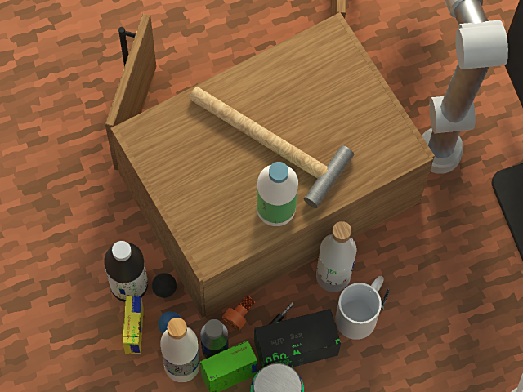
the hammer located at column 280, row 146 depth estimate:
2.44 m
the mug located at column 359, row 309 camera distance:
2.57 m
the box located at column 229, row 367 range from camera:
2.44 m
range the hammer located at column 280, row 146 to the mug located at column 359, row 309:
0.34 m
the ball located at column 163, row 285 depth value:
2.54 m
